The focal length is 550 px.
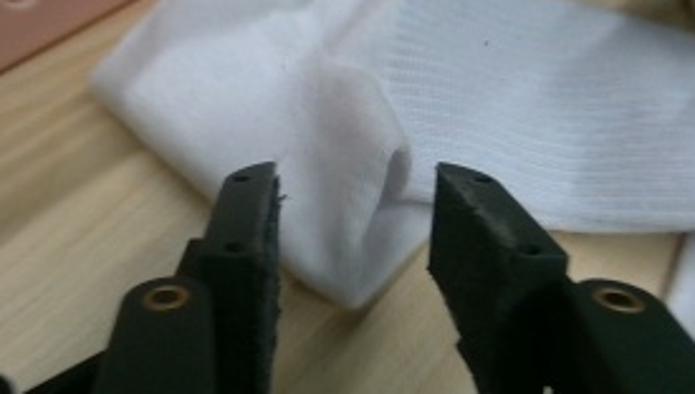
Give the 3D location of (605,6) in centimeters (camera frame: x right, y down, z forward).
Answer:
(8.1, -6.0, 17.6)

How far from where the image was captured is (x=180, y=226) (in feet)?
0.412

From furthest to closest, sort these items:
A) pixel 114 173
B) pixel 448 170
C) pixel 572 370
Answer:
pixel 114 173 > pixel 448 170 > pixel 572 370

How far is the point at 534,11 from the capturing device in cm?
15.7

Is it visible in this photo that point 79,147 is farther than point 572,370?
Yes

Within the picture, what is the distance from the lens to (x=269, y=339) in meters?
0.079

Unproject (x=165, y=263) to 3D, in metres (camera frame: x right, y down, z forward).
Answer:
(-0.041, 0.015, 0.121)

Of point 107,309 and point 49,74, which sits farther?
point 49,74

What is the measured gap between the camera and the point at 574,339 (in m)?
0.067

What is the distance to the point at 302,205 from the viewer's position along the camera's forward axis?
0.104m

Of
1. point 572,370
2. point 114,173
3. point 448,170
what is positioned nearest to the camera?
point 572,370

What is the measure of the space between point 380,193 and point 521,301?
3.5 centimetres

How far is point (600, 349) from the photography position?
0.062 metres

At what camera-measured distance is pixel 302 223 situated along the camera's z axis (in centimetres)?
10.3

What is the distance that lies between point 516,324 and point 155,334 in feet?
0.152

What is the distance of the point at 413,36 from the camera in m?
0.135

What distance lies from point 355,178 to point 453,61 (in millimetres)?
49

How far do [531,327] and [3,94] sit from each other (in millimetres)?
133

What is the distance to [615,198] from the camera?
0.139 metres

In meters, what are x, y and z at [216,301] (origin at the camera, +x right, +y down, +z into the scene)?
(-0.017, 0.014, 0.071)

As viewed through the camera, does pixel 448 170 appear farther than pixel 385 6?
No

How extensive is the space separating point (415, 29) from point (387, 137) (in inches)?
1.94
